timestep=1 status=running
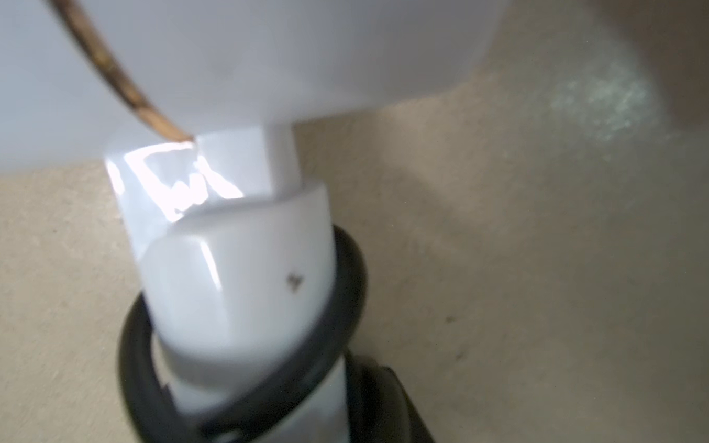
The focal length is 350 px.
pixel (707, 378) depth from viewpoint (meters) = 0.110
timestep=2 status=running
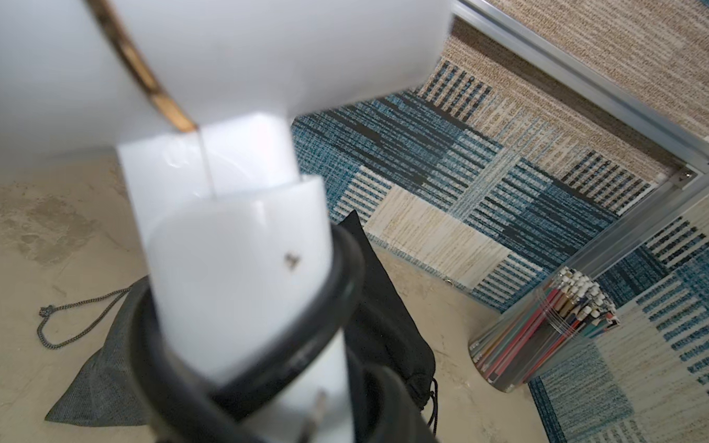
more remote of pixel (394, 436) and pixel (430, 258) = pixel (430, 258)
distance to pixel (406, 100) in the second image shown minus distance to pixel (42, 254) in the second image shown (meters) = 0.252
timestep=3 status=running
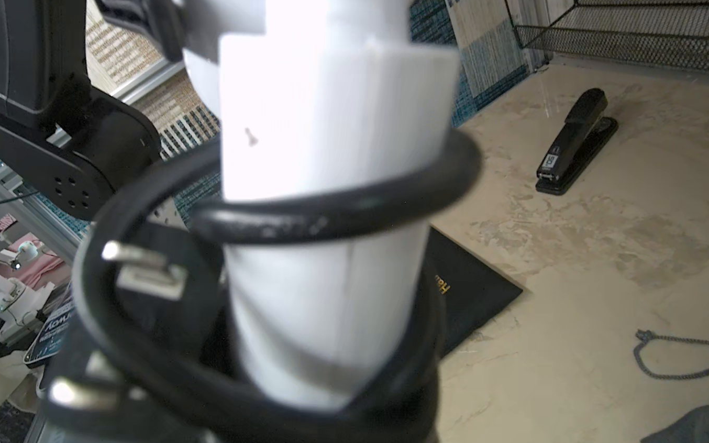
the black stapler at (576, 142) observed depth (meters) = 0.548
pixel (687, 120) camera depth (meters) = 0.549
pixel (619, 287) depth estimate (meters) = 0.440
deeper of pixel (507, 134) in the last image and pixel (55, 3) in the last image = pixel (507, 134) in the last image
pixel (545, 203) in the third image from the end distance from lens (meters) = 0.094
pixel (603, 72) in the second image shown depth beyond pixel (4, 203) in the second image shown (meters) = 0.212
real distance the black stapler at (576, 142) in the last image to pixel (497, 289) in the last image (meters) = 0.236
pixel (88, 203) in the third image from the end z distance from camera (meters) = 0.082
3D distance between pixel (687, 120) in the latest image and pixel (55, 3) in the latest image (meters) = 0.723
